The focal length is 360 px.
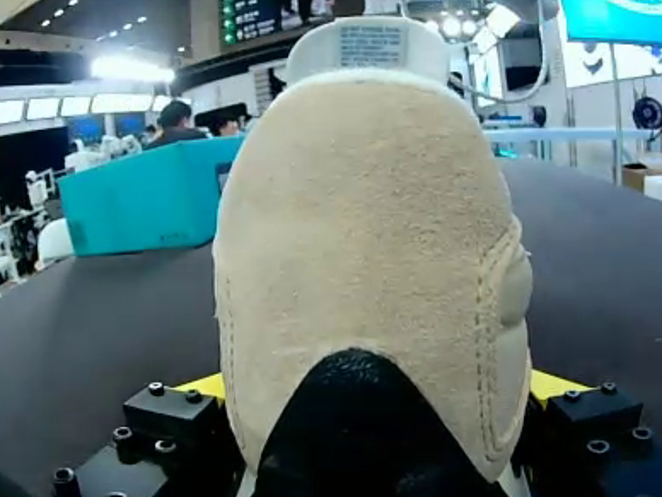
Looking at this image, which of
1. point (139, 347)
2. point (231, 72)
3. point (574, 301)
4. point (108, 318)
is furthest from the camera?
point (231, 72)

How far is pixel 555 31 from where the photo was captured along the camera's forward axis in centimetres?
375.3

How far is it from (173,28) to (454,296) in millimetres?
8092

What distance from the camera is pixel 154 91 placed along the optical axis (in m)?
6.427

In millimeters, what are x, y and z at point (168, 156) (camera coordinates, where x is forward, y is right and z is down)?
(430, -217, -116)

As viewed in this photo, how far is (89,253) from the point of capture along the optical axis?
520 millimetres

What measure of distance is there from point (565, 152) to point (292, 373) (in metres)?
5.307

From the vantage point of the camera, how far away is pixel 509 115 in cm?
526.6

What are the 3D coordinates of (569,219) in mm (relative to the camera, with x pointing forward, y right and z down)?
(344, 268, -31)

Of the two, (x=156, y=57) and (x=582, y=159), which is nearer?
(x=582, y=159)

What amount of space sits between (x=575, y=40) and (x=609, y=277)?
1318 millimetres

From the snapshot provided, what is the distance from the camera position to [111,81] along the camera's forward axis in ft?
17.607

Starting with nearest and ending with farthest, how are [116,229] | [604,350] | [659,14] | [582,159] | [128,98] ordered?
1. [604,350]
2. [116,229]
3. [659,14]
4. [582,159]
5. [128,98]

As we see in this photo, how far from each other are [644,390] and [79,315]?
43.4 centimetres

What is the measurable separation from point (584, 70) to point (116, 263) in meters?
4.902

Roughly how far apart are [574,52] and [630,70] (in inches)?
53.17

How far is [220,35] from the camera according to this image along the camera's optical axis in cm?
599.7

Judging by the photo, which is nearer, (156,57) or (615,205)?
(615,205)

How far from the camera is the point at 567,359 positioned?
146 mm

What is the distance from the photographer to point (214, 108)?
6777mm

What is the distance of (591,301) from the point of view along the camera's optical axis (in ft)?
0.612

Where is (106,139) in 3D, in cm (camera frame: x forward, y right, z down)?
(501.0, -383.2, -172.6)
